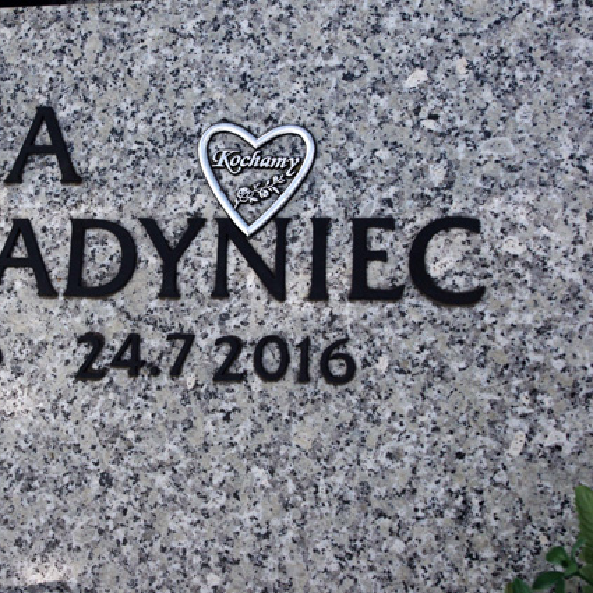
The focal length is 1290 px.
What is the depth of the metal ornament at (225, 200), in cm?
78.2
